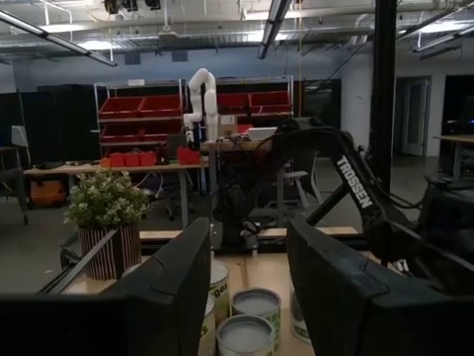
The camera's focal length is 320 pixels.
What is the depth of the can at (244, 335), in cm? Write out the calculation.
Actual size ~ 6.5 cm
Edge pixels: (217, 335), (275, 335)
Size in pixels = 275 - 217 = 58 px
Depth = focal length * actual size / size in pixels = 320 * 6.5 / 58 = 35.9 cm
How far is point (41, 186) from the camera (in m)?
4.68
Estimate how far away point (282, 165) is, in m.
0.66
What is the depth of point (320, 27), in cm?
457.5
